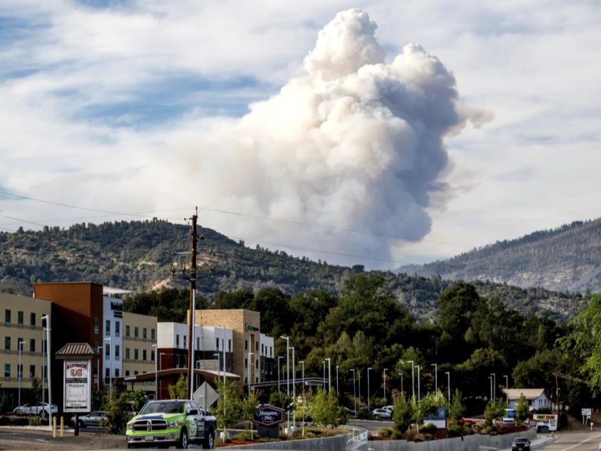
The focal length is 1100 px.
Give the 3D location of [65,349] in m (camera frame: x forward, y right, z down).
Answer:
(53.12, -11.41, 6.00)

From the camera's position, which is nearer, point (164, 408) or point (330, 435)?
point (164, 408)

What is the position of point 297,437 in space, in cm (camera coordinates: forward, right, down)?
(7181, -19, 1390)

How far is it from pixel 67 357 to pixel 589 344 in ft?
102

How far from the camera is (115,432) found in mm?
61245

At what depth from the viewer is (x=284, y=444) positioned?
193 ft

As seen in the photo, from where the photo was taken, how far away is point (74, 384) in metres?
52.7

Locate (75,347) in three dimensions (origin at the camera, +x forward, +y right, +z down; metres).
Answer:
(52.96, -10.89, 5.91)

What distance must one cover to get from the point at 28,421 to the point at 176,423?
38490mm

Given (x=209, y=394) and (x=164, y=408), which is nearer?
(x=164, y=408)

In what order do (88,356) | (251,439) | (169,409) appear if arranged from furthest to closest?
(251,439) → (88,356) → (169,409)

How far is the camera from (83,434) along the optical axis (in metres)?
56.9

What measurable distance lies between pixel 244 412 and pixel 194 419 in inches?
1240

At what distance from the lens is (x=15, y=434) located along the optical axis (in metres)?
57.8

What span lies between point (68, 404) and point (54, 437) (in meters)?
2.08

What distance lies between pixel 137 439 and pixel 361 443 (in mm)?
36316

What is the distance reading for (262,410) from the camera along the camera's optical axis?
6743cm

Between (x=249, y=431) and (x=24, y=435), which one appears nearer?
(x=24, y=435)

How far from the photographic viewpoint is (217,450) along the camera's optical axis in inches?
1748

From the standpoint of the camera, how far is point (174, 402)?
44.6 meters

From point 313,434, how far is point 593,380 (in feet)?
78.7

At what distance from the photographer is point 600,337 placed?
61717mm

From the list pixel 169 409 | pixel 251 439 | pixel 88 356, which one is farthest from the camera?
pixel 251 439
